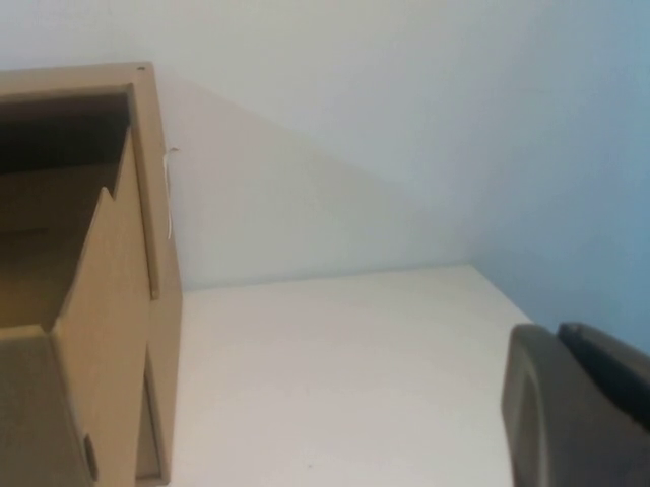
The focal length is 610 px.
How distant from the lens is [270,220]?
29.67 inches

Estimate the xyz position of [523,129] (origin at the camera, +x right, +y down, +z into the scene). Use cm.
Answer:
(25.3, -14.9, 75.5)

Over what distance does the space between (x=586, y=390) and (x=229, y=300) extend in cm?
68.1

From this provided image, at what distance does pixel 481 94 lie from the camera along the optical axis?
2.397 ft

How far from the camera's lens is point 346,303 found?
72.5 cm

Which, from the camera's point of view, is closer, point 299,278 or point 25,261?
point 25,261

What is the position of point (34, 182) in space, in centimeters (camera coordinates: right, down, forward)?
(-21.6, -5.2, 47.4)

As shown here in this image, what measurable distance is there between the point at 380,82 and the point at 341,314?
0.885 feet

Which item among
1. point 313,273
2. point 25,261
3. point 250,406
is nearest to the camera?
point 25,261

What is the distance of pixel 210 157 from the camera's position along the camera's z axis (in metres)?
0.710

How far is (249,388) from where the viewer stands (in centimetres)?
56.7

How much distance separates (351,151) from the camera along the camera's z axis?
73.4cm

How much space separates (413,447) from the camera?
1.560ft

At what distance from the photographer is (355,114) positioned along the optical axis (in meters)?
0.716

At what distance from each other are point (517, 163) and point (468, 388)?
1.124ft

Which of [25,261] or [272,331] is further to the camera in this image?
[272,331]

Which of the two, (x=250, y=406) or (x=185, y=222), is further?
(x=185, y=222)

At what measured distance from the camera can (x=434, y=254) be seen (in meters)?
0.808

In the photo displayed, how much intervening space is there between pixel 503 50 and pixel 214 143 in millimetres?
349

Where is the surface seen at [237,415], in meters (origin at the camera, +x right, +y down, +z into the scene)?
(-0.068, 0.142, 0.528)

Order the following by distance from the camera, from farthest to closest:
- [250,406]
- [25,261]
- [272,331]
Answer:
[272,331] → [250,406] → [25,261]

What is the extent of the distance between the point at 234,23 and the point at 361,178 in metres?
0.228

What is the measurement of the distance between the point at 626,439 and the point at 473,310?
0.631m
